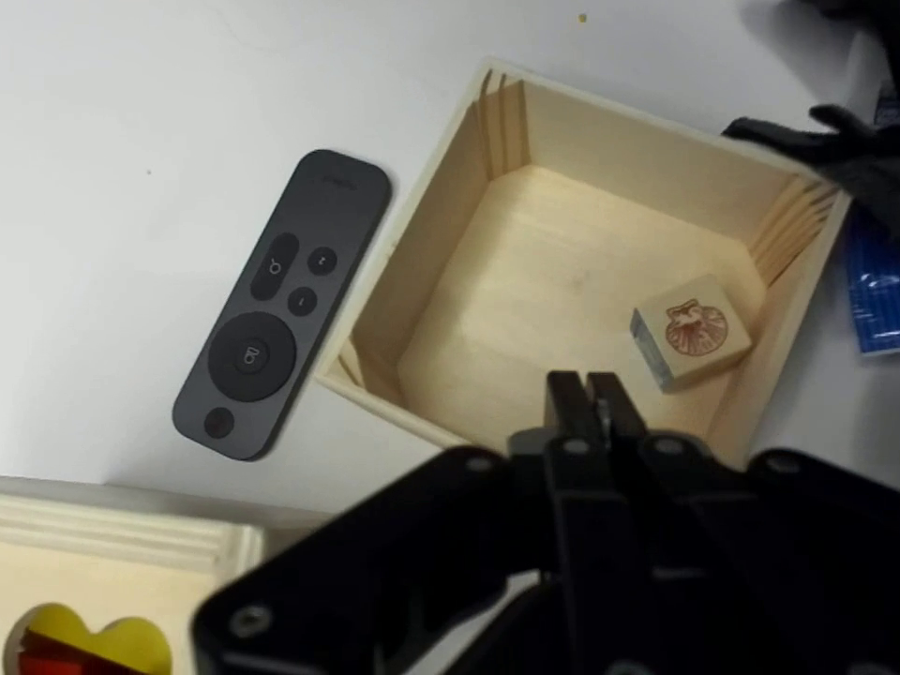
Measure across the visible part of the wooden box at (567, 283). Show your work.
Real size ≈ 13.0 cm
Endpoints: (399, 214), (779, 371)
Size in pixels = √((779 − 399)² + (371 − 214)²) = 411 px
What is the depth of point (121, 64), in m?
0.346
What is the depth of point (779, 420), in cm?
25.6
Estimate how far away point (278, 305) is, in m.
0.293
